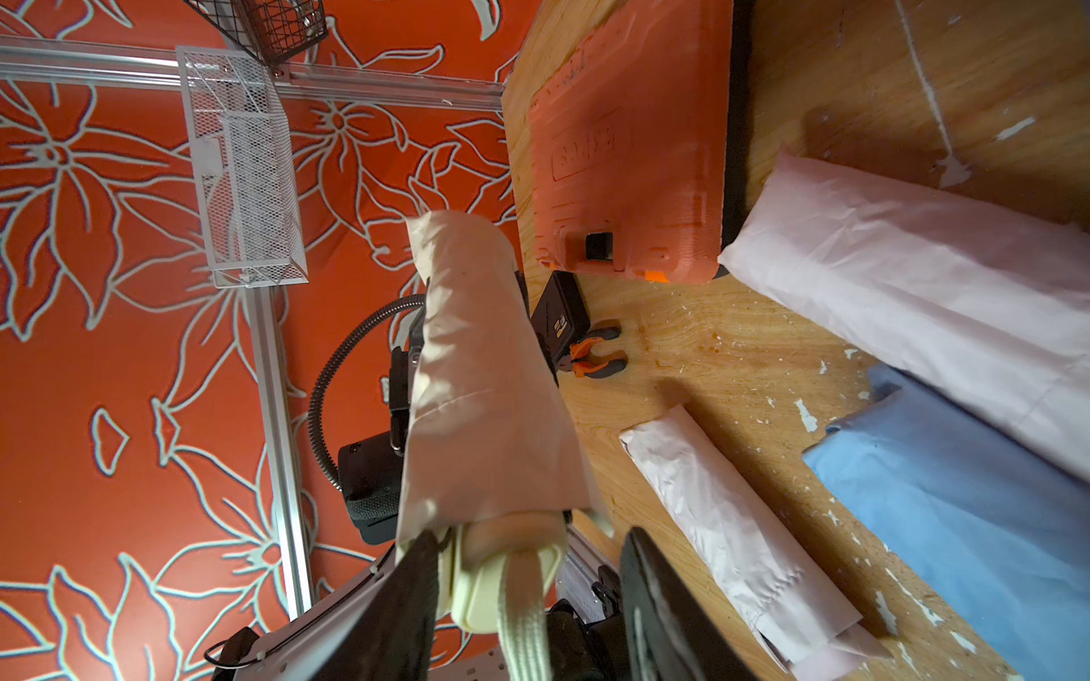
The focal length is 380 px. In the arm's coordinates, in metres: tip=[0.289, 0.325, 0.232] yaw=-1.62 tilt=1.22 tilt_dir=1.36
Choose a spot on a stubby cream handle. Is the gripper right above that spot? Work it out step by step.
Stubby cream handle: at (483, 591)
Where the gripper would land: (535, 549)
Offset right in the picture: about -0.001 m
Offset up in the picture: about -0.008 m
Picture right, in the arm's axes = (cos(yaw), sin(yaw)) = (cos(-1.62), sin(-1.62)) = (-0.049, -0.999)
Picture up, in the arm's axes = (-sin(yaw), cos(yaw)) = (0.999, -0.049)
Move = offset right * picture right + offset up * picture up = -0.001 * (-0.049, -0.999) + (-0.008) * (0.999, -0.049) = (-0.008, 0.001) m
Goal = tip + move = (0.289, 0.325) + (-0.008, 0.001) = (0.281, 0.326) m
Distance to move = sqrt((-0.008)^2 + 0.001^2) = 0.008 m
Lined up (within 0.02 m)? 0.008 < 0.02, so yes
